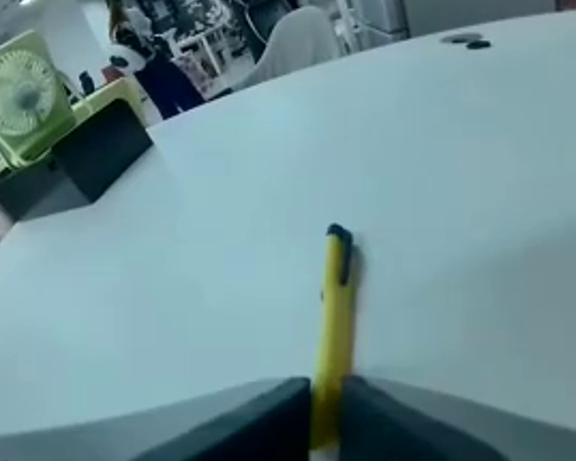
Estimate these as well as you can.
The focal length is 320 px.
From the camera, how far is pixel x=305, y=305?
I'd estimate 15.4 centimeters.
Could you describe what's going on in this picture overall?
A dark two-fingered gripper is reaching over a pale, smooth tabletop, with a slim stick-like object between its fingertips. Beyond the table's edge is a cluttered room with a chair and a person, and a small fan stands off to the left.
camera to pixel x=429, y=43 distance pls
The depth is 38.0 centimeters.
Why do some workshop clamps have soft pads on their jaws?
Soft pads help keep the clamp from denting or scratching whatever it's holding.
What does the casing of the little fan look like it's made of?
Green plastic
Need the closer of the point at x=332, y=301 and pixel x=31, y=189 to the camera.
That's the point at x=332, y=301.
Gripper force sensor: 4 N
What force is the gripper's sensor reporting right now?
The gripper's force sensor is reporting 4 N.
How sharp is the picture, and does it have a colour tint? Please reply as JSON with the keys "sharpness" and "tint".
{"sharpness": "somewhat soft and blurry", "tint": "cool bluish-green"}
Any idea how far pixel x=429, y=43 is from the point at x=332, y=301?
Straight line: 41.3 centimeters.
